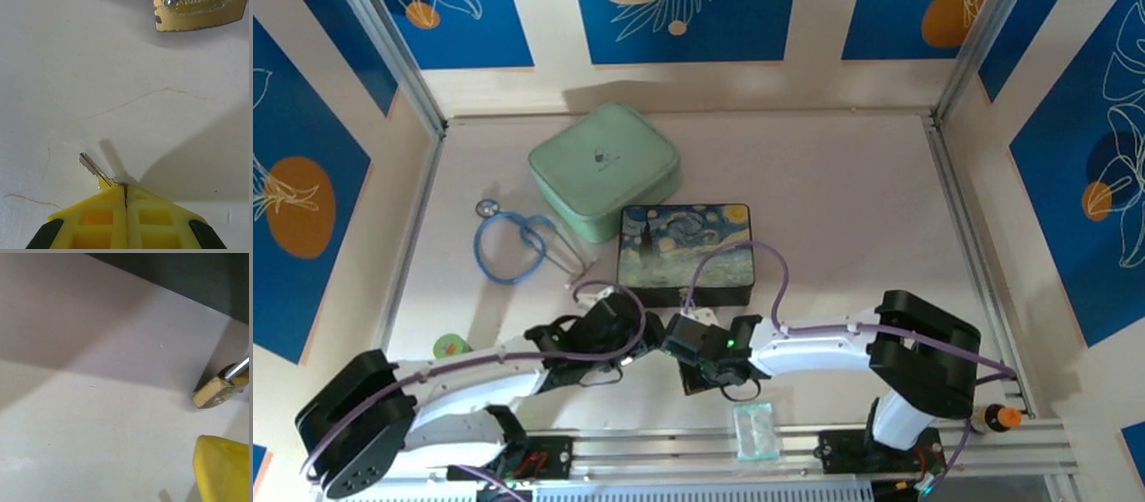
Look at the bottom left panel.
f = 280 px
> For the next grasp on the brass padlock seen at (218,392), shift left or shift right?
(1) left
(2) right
2
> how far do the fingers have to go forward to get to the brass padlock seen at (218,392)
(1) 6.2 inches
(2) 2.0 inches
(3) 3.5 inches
2
